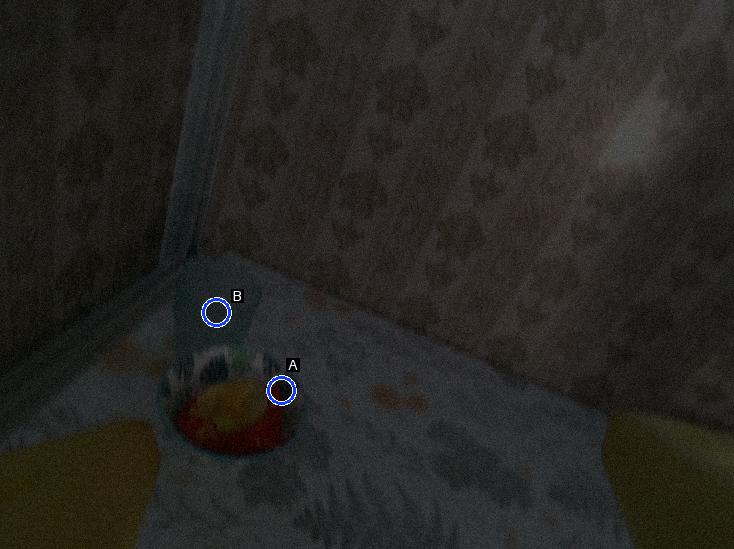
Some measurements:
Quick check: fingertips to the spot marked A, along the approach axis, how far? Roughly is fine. 26 cm
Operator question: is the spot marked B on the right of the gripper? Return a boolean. False
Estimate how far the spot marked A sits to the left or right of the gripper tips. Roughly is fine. Left: 9 cm
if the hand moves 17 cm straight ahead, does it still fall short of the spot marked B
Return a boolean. True
